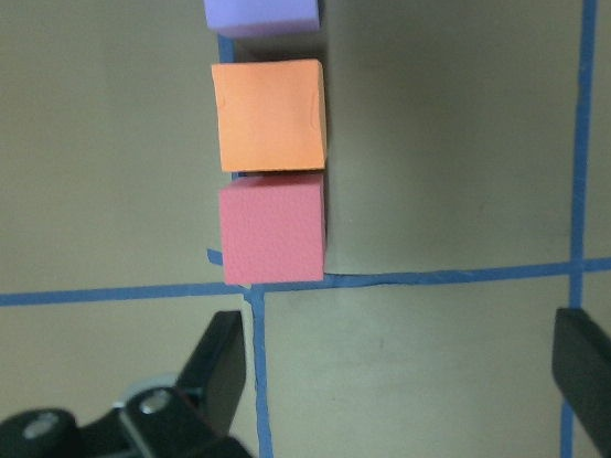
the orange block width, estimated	6.2cm
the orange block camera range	29.8cm
